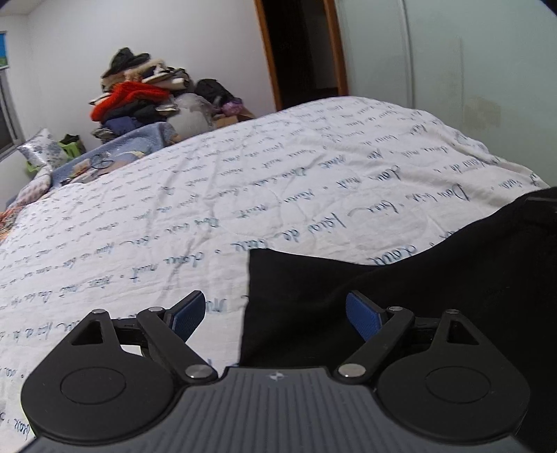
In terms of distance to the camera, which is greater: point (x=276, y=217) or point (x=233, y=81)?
point (x=233, y=81)

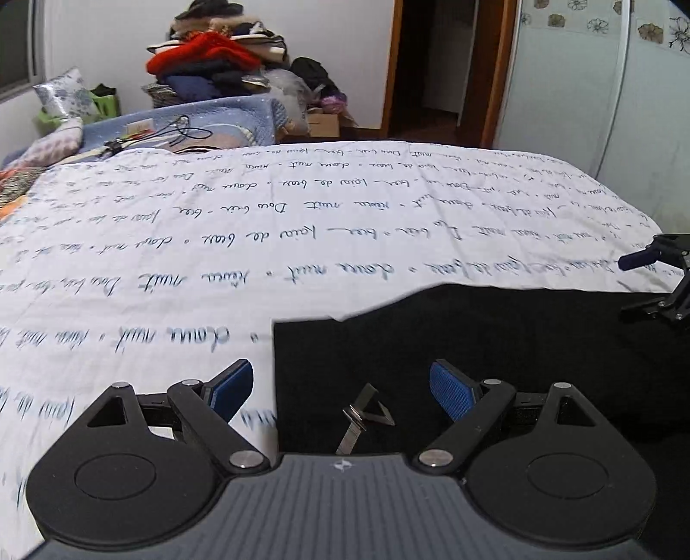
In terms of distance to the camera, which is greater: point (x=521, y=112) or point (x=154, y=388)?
point (x=521, y=112)

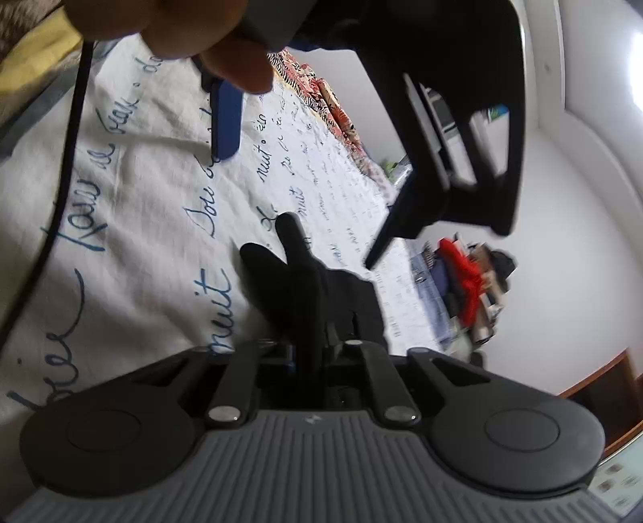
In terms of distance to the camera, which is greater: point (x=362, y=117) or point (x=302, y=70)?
point (x=362, y=117)

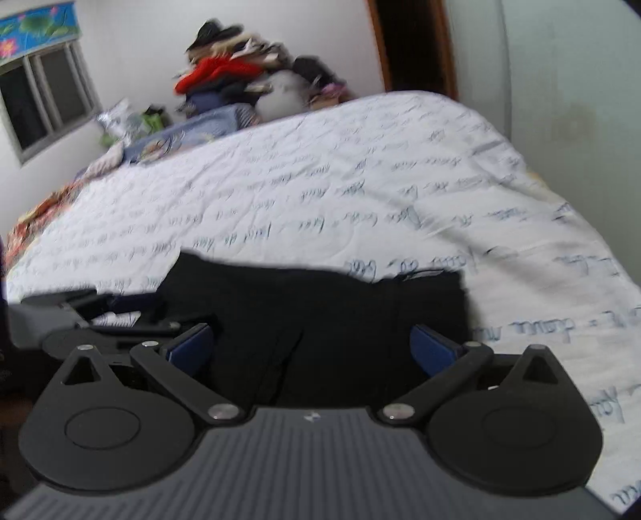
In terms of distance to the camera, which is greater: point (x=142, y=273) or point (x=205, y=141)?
point (x=205, y=141)

